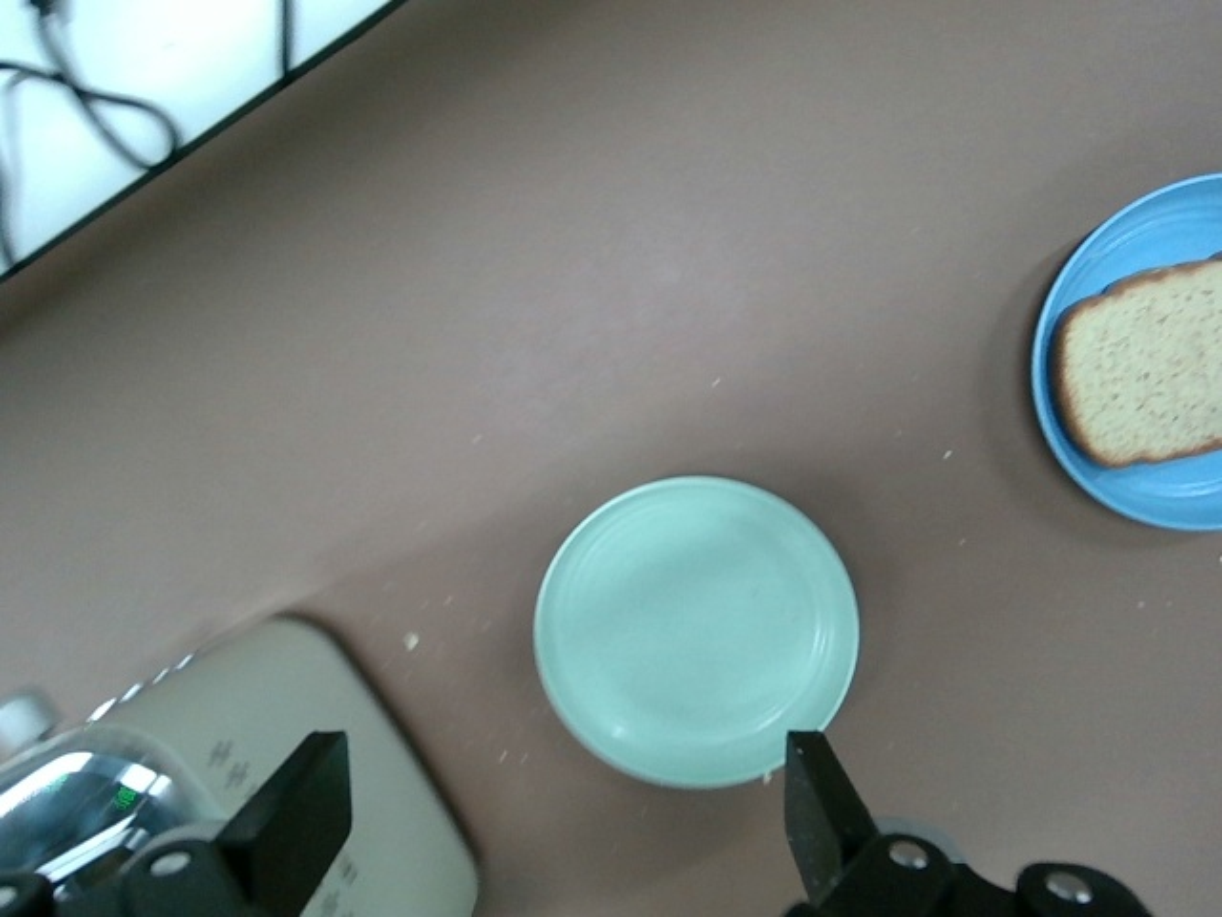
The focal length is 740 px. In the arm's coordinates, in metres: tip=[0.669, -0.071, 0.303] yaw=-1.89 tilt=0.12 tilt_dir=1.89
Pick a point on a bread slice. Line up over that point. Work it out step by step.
Bread slice: at (1138, 344)
Spot straight below the gripper: (646, 492)
Error right in the picture ≈ 0.278 m
Error up in the picture ≈ 0.085 m
Picture right, in the arm's axes = (cos(yaw), sin(yaw)) = (cos(-1.89), sin(-1.89)) = (-0.314, -0.949)
Picture up, in the arm's axes = (-sin(yaw), cos(yaw)) = (0.949, -0.314)
Move = error right × picture right + error up × picture up = 0.278 × (-0.314, -0.949) + 0.085 × (0.949, -0.314) = (-0.007, -0.291) m
New position = tip + move = (0.669, -0.071) + (-0.007, -0.291) = (0.662, -0.362) m
Length of the move = √((-0.007)² + (-0.291)²) = 0.291 m
Lined up before moving (within 0.02 m)? 0.291 ≥ 0.02, so no
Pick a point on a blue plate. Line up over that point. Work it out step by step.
Blue plate: at (697, 610)
Spot straight below the gripper: (646, 492)
Error right in the picture ≈ 0.031 m
Error up in the picture ≈ -0.079 m
Picture right, in the arm's axes = (cos(yaw), sin(yaw)) = (cos(-1.89), sin(-1.89)) = (-0.314, -0.949)
Picture up, in the arm's axes = (-sin(yaw), cos(yaw)) = (0.949, -0.314)
Move = error right × picture right + error up × picture up = 0.031 × (-0.314, -0.949) + (-0.079) × (0.949, -0.314) = (-0.085, -0.005) m
New position = tip + move = (0.669, -0.071) + (-0.085, -0.005) = (0.584, -0.076) m
Length of the move = √((-0.085)² + (-0.005)²) = 0.085 m
Lined up before moving (within 0.02 m)? 0.085 ≥ 0.02, so no
